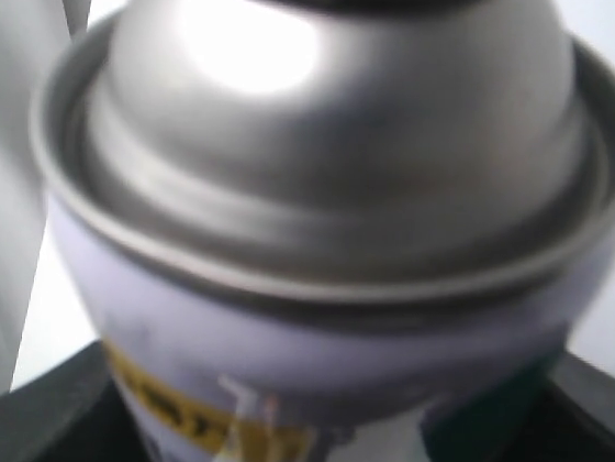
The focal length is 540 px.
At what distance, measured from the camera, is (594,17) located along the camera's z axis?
163mm

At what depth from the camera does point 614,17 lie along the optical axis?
0.16 metres

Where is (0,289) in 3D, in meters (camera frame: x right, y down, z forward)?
(-0.415, 0.079, 0.746)

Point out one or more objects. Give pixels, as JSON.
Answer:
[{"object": "silver domed shoulder", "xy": [336, 132]}]

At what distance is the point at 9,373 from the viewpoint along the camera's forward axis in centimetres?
82.1

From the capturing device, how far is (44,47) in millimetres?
631

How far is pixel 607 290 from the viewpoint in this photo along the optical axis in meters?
0.17

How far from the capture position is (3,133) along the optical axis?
2.132 feet

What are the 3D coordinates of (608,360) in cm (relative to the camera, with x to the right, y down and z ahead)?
(9.4, 4.0, 17.1)

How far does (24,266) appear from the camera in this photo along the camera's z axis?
0.75 m

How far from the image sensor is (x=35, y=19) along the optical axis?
0.61m
